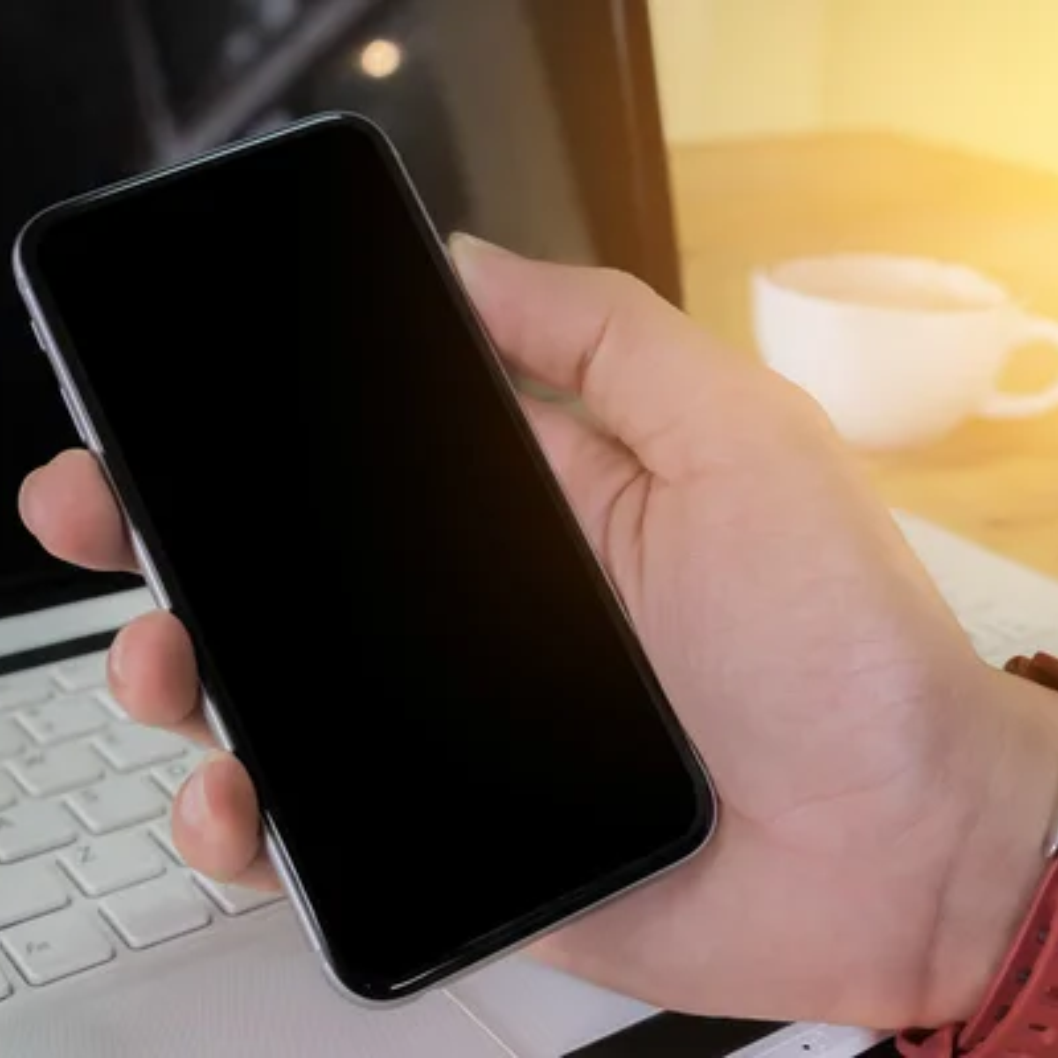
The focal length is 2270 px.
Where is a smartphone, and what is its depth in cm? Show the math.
Pixel: (363, 551)
Edges: (173, 170), (546, 924)
Size in the image = sqrt((546 - 173)^2 + (924 - 170)^2) = 841 px
Physical size: about 14.2 cm
Distance from the camera = focal length * physical size / size in the image = 2270 * 14.2 / 841 = 38.3 cm
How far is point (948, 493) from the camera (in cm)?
58.0
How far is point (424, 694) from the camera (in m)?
0.380
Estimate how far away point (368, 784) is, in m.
0.372
